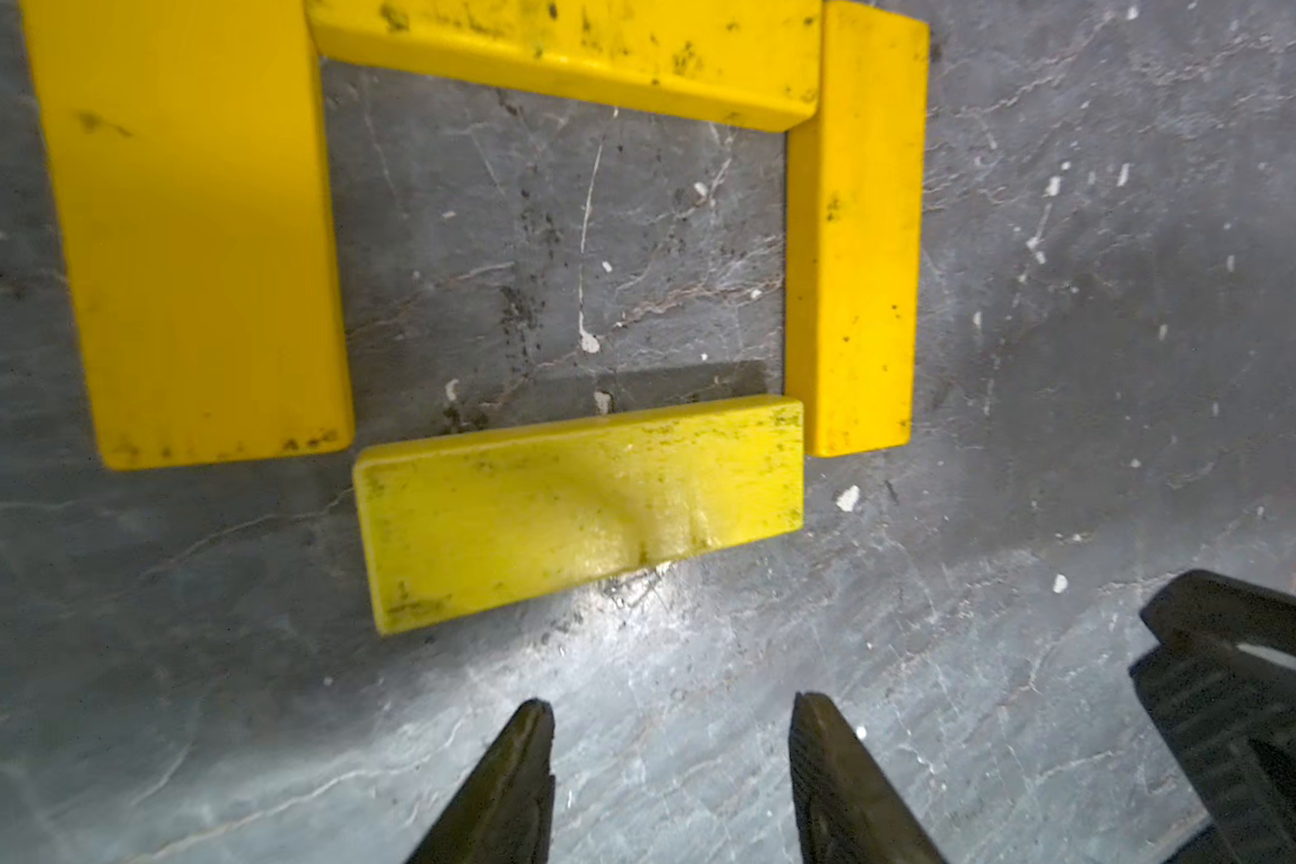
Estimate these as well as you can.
**Question:** how wide would u say the yellow building block @ column 855, row 154 is
a: 5.3cm
b: 9.1cm
c: 3.1cm
**Answer:** c

**Question:** How far back from the lens is the yellow building block @ column 855, row 154?
a: 11.9cm
b: 6.2cm
**Answer:** a

